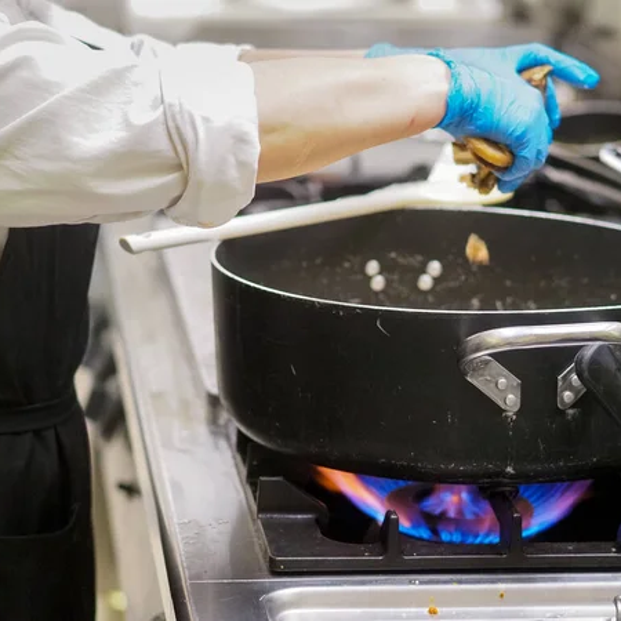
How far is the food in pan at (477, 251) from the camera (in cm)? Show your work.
Edges: (475, 233), (475, 265)
Physical size ≈ 2.4 cm
Apparent size = 265 − 233 = 32 px
Focal length ≈ 2270 px
Distance from the camera = focal length × physical size / apparent size = 2270 × 2.4 / 32 = 170.2 cm
